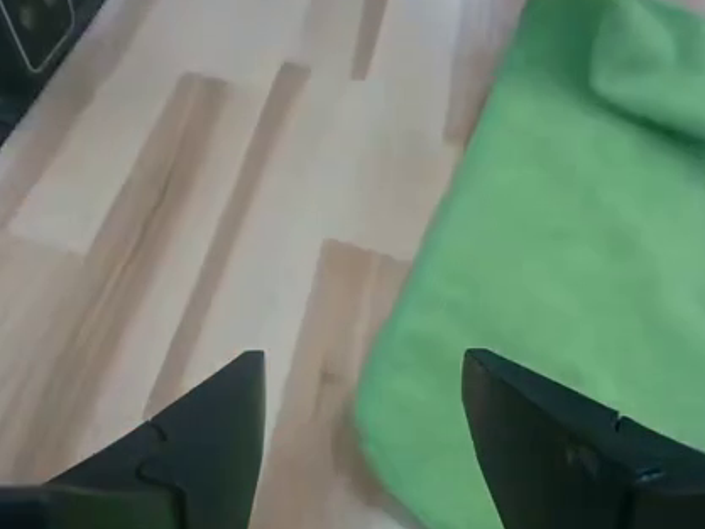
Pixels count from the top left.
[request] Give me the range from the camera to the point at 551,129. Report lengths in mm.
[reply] The point at 551,129 sits about 291 mm away.
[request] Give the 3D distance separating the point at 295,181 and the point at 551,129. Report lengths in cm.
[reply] About 14.2 cm.
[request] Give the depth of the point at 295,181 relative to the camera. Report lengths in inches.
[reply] Around 9.4 in.
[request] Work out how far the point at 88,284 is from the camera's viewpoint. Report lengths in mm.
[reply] Roughly 193 mm.
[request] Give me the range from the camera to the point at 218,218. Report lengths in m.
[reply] Approximately 0.220 m.
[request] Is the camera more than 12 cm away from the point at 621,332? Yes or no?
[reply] Yes
